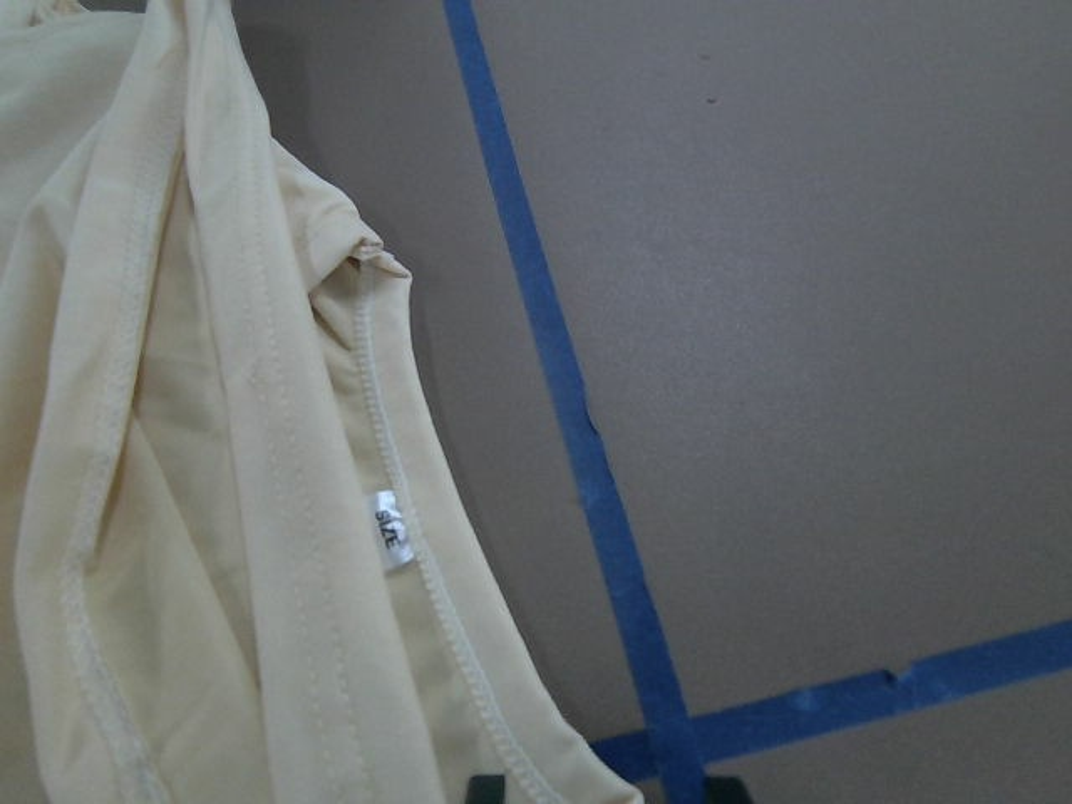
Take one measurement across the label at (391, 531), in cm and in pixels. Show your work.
Real size ≈ 2.0 cm
Endpoints: (379, 491), (401, 565)
Size in pixels = √((401 - 379)² + (565 - 491)²) = 77 px
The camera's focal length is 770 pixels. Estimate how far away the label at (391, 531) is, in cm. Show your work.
Depth = focal length · real size / size in pixels = 770 · 2.0 / 77 = 20.0 cm
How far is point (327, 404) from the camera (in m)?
0.20
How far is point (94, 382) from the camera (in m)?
0.21
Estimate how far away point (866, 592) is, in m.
0.19
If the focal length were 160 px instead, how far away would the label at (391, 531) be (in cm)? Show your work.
Depth = focal length · real size / size in pixels = 160 · 2.0 / 77 = 4.2 cm
